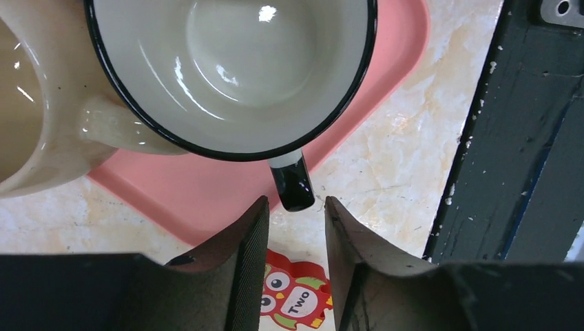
### Going by the picture alone, is the beige cup seen at 67,123 up or down from the pink tray seen at 185,189? One word.
up

### Suppose the gripper slides to the right. Is it moving toward the pink tray seen at 185,189?
nope

### Going sideways, which direction moves the gripper away from the beige cup seen at 67,123: right or left?
right

### Does 0.09 meters of forward motion overshoot the pink tray seen at 185,189, in terms of where the gripper's fingertips end up?
yep

### versus the beige cup seen at 67,123, is the pink tray seen at 185,189 farther or closer in camera depth?
farther

